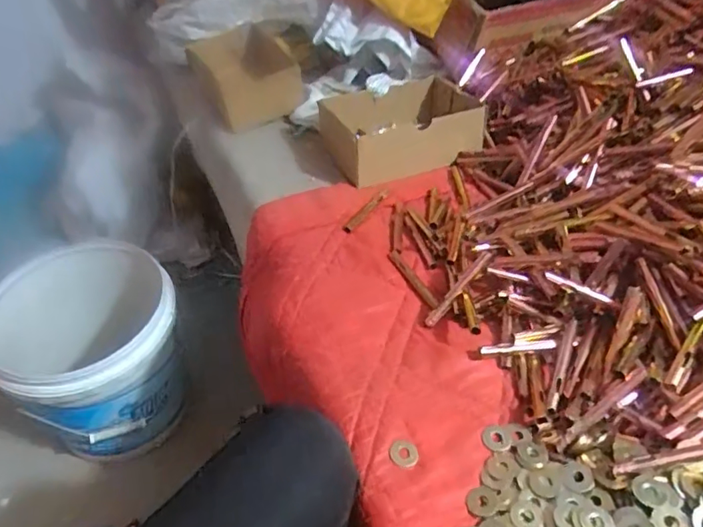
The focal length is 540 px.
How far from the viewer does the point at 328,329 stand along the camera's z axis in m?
0.511

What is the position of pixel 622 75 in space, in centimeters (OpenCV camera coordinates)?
(31.2, -21.8, 64.5)

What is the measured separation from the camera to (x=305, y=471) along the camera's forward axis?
0.358 meters

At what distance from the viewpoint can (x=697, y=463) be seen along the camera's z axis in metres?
0.383

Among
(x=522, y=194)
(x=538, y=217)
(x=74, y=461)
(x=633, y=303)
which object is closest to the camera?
(x=633, y=303)

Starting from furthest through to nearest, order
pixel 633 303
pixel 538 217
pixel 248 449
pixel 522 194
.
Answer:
1. pixel 522 194
2. pixel 538 217
3. pixel 633 303
4. pixel 248 449

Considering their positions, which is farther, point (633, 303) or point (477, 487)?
point (633, 303)

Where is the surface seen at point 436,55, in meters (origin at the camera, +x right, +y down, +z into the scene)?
(0.134, -0.333, 0.868)

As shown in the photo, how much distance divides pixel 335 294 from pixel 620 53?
0.443 m

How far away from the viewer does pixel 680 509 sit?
0.358 metres

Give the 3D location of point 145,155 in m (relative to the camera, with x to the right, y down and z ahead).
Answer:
(-0.429, -0.226, 1.090)

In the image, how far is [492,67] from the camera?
2.597 feet

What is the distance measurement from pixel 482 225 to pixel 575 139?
0.139m

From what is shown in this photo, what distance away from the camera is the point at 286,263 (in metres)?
0.578

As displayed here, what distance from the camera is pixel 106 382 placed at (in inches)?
26.53

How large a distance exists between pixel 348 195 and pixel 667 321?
0.357 m

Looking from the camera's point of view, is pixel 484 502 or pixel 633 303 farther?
pixel 633 303

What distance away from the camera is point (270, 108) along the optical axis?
893mm

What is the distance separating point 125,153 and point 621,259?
1014mm

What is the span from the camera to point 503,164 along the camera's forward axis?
0.681m

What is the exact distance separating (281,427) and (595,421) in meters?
0.236

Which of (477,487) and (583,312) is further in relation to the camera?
(583,312)

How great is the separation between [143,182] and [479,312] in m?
0.848
